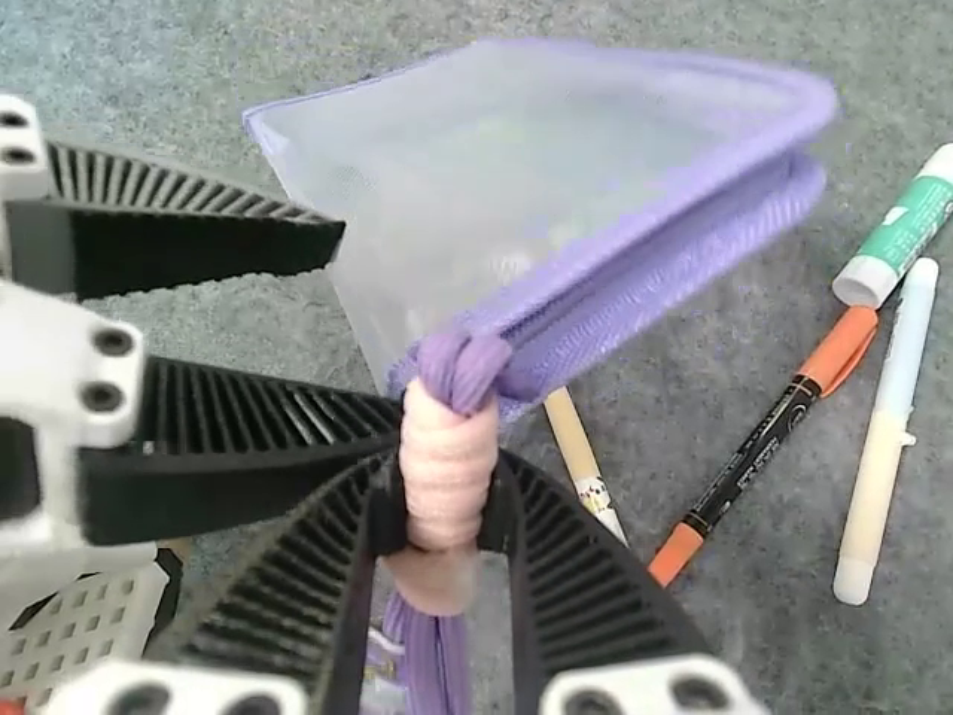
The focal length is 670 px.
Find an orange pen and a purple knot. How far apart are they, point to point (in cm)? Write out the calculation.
Orange pen: pixel (767, 449), depth ≈ 25.7 cm
Purple knot: pixel (463, 371), depth ≈ 10.7 cm
Offset in the image plane ≈ 11.4 cm
Depth offset = 25.7 − 10.7 = 15.0 cm
Distance = √(offset in the image plane² + depth offset²) = √(11.4² + 15.0²) = 18.8 cm
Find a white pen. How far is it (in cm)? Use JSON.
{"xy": [886, 432], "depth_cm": 25.6}
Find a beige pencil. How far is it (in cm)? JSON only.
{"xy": [584, 464], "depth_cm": 25.7}
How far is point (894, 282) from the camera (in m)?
0.270
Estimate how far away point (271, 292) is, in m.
0.295
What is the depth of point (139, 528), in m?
0.104
